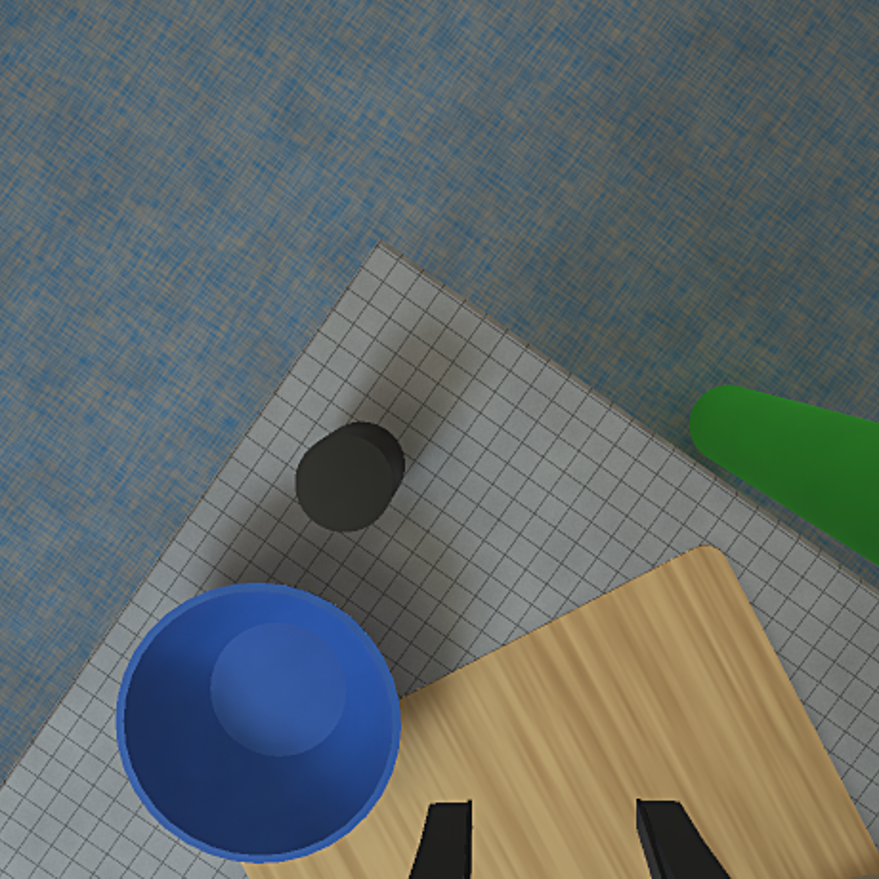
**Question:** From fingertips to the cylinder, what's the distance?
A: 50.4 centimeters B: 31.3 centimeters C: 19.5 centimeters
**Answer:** C: 19.5 centimeters

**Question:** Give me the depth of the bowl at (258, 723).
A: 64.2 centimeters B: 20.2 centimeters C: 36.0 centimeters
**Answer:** C: 36.0 centimeters

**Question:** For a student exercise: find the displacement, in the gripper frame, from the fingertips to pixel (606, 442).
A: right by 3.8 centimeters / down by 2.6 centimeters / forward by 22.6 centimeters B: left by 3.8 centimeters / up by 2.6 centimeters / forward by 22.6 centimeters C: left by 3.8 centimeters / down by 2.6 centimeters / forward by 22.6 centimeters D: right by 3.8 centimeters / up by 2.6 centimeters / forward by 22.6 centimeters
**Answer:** D: right by 3.8 centimeters / up by 2.6 centimeters / forward by 22.6 centimeters

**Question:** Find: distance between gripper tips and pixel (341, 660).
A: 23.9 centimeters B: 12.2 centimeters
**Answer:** A: 23.9 centimeters

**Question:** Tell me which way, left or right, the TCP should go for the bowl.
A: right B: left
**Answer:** B: left

